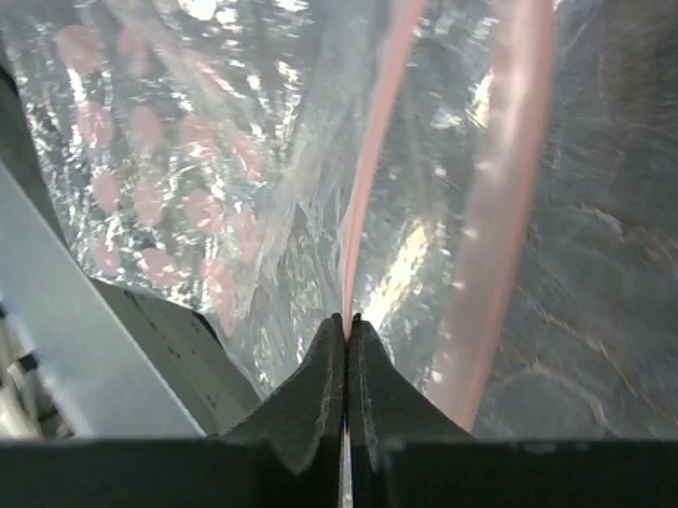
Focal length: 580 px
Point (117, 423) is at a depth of 652 mm.
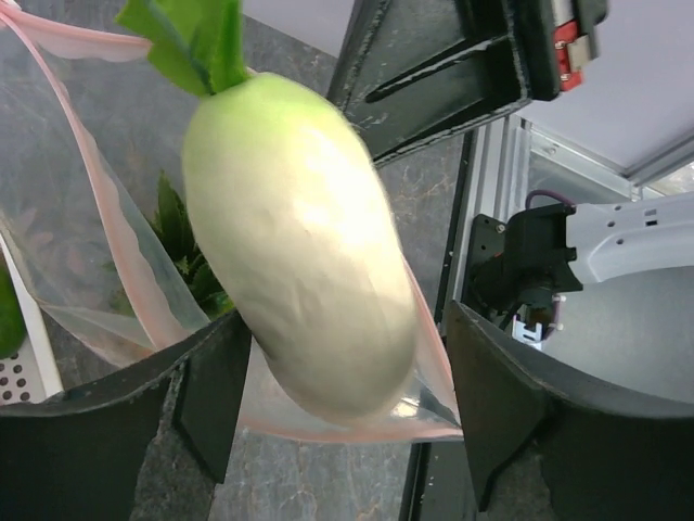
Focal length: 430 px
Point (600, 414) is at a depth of 58 mm.
